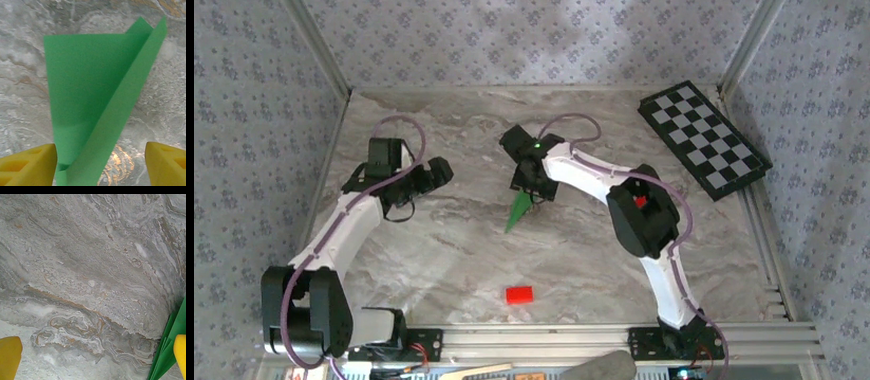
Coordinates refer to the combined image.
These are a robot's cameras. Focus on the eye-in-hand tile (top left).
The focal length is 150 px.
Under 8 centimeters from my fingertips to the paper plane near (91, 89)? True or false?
True
